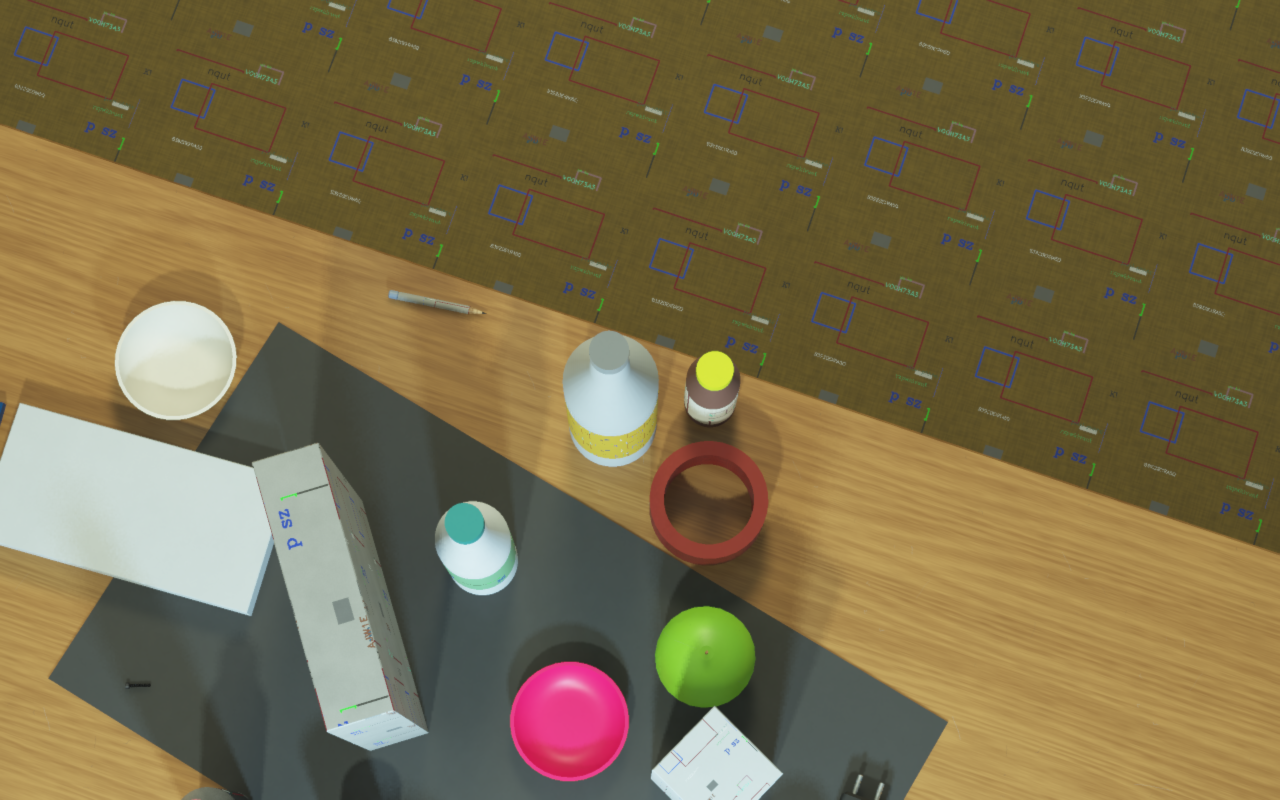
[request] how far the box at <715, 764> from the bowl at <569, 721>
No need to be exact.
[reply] It's about 0.2m.
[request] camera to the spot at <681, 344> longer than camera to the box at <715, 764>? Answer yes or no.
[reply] yes
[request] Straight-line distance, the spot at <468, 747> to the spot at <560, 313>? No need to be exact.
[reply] My estimate is 0.4m.
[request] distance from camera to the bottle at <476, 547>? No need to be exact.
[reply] Roughly 1.9m.
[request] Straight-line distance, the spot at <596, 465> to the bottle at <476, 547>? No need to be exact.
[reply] Close to 0.2m.
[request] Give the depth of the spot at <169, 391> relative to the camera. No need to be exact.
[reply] 2.1m, roughly.
